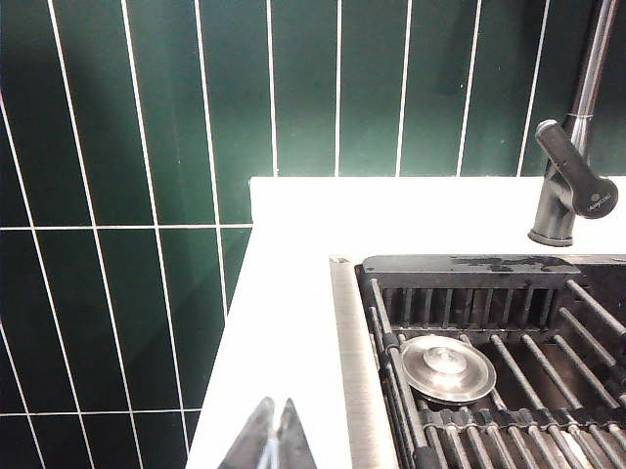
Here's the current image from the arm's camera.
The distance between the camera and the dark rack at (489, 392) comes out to 376mm.
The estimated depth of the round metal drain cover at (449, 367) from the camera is 381mm.
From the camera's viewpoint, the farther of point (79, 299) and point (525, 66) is point (79, 299).
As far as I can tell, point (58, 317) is 615mm from the camera.
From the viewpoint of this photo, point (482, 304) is 445mm away.
